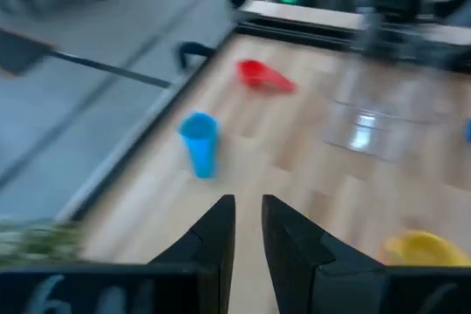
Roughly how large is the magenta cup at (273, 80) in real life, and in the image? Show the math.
Actual size ≈ 13.3 cm
Edge pixels: (237, 68), (295, 88)
Apparent size = √((295 − 237)² + (88 − 68)²) = 61 px
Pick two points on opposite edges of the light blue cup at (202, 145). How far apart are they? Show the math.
Actual size ≈ 5.6 cm
Edge pixels: (185, 145), (216, 145)
Apparent size = 216 − 185 = 31 px
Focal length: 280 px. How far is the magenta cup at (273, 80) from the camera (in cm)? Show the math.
Depth = focal length × actual size ÷ apparent size = 280 × 13.3 ÷ 61 = 61.0 cm
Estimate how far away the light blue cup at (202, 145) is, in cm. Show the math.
Depth = focal length × actual size ÷ apparent size = 280 × 5.6 ÷ 31 = 50.6 cm
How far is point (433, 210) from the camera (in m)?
0.424
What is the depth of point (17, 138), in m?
1.860
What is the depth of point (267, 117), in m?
0.571
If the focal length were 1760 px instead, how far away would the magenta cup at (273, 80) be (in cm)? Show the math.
Depth = focal length × actual size ÷ apparent size = 1760 × 13.3 ÷ 61 = 383.7 cm
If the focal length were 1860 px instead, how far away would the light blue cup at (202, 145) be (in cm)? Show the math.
Depth = focal length × actual size ÷ apparent size = 1860 × 5.6 ÷ 31 = 336.0 cm
